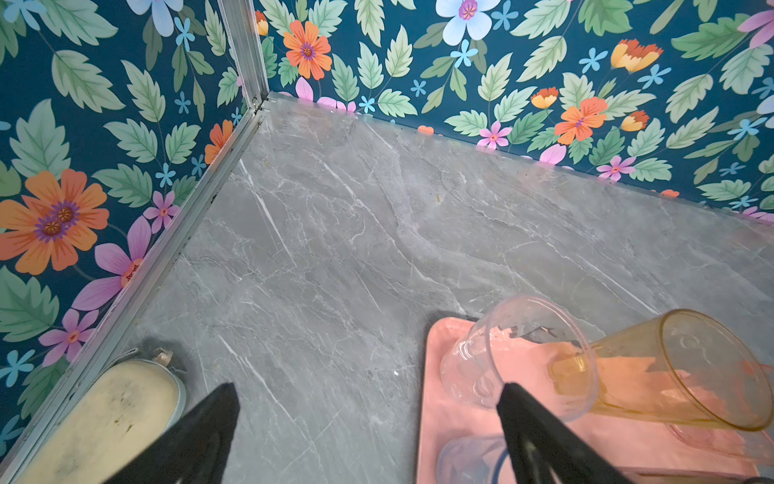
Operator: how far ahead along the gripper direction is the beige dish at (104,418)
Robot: 0.07 meters.
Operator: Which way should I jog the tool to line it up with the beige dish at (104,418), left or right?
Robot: Left.
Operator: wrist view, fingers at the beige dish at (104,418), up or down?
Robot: Down.
